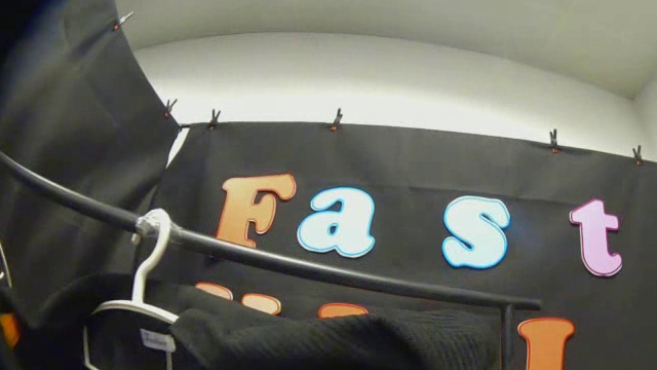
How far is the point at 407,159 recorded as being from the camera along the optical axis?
3.546 feet

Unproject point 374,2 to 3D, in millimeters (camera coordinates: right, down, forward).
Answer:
(147, -1283, 1764)

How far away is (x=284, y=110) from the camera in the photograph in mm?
1483

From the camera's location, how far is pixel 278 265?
0.30 metres

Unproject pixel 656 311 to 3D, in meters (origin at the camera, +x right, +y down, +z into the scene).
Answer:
(0.903, 0.407, 0.513)

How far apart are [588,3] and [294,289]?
2.22m

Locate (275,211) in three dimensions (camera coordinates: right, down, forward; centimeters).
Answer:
(-18.1, 9.2, 109.8)

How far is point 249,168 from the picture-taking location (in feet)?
4.10

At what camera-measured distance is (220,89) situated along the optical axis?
5.451ft

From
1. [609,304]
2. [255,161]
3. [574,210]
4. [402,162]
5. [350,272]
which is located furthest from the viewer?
[255,161]

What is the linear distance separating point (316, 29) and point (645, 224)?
2.23 metres

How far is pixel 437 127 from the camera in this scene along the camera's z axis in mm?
1200

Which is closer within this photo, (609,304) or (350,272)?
(350,272)

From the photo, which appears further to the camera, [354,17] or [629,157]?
[354,17]

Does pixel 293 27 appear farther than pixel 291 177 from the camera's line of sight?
Yes

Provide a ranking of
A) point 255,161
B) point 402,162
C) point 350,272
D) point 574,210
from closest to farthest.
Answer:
point 350,272, point 574,210, point 402,162, point 255,161

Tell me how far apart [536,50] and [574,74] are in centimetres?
36.9

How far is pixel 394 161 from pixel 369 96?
613 millimetres

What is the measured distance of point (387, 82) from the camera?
1.60 m

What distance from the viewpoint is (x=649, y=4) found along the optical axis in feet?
3.17

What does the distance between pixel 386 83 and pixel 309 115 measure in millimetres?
486

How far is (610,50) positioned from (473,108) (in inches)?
47.90

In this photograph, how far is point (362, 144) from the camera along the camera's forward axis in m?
1.18
